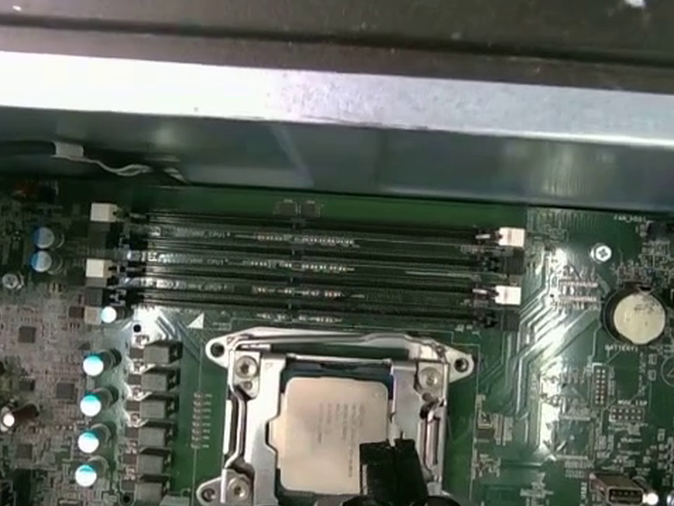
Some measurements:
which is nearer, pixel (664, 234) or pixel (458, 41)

pixel (458, 41)

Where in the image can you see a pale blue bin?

no pale blue bin in view

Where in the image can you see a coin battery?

(638, 313)

